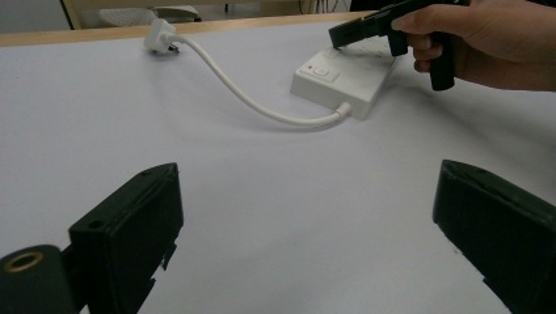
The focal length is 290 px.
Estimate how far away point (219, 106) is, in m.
0.29
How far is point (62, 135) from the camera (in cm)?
23.4
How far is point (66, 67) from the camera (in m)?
0.31
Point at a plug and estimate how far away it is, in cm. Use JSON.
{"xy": [160, 29], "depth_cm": 32.5}
